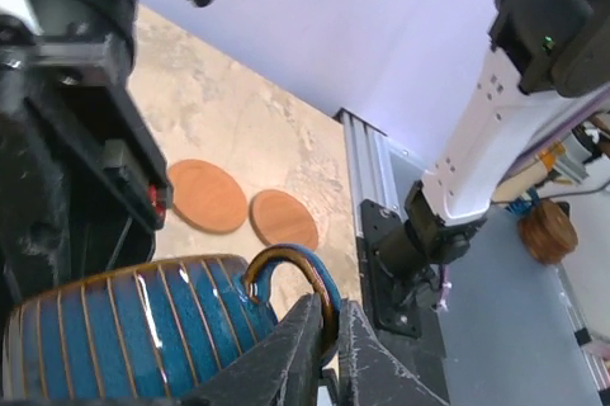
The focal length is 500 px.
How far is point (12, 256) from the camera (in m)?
0.14
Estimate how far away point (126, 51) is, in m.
0.17
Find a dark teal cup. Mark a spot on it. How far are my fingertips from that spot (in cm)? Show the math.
Where the fingertips would meet: at (329, 309), depth ≈ 14.8 cm
Dark teal cup: at (150, 330), depth ≈ 13.2 cm
Forward = object depth - fingertip depth = 13.2 - 14.8 = -1.6 cm
Right of the fingertips ≈ -4.7 cm
Down from the fingertips ≈ 0.3 cm
Total distance = sqrt(forward^2 + right^2 + down^2) = sqrt((-1.6)^2 + (-4.7)^2 + 0.3^2) = 5.0 cm
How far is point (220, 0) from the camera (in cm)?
64.7
